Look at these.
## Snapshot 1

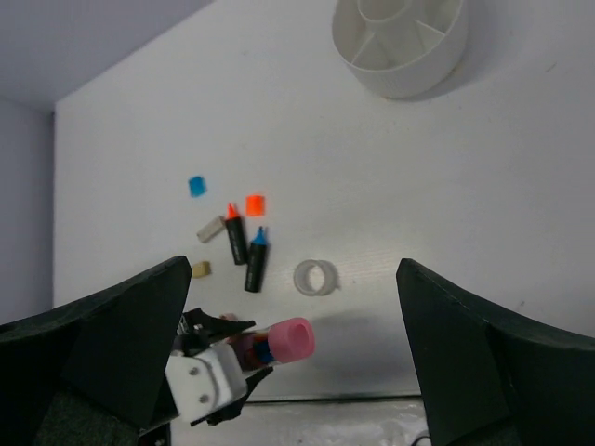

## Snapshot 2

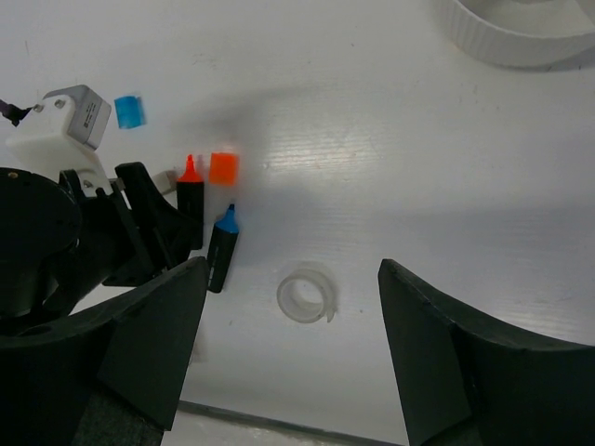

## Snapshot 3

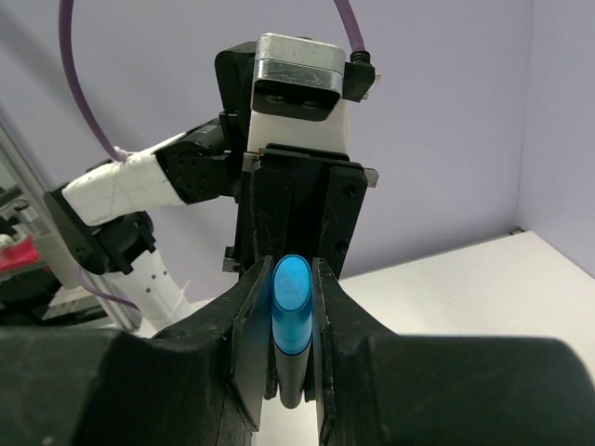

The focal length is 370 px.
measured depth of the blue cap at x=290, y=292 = 12.7 cm
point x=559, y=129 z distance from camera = 70.4 cm
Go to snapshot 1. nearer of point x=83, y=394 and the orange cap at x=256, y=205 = point x=83, y=394
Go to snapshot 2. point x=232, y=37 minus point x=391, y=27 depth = 4.6 cm
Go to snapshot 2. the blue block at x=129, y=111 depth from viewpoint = 39.0 cm
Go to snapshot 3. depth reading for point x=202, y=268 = 87.3 cm
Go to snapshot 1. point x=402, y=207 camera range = 45.9 cm
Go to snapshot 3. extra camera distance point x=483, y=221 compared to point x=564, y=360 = 89.2 cm
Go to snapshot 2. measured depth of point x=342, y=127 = 32.8 cm
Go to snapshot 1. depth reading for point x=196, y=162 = 64.0 cm
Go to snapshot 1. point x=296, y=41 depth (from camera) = 57.3 cm
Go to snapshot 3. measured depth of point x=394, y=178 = 82.7 cm
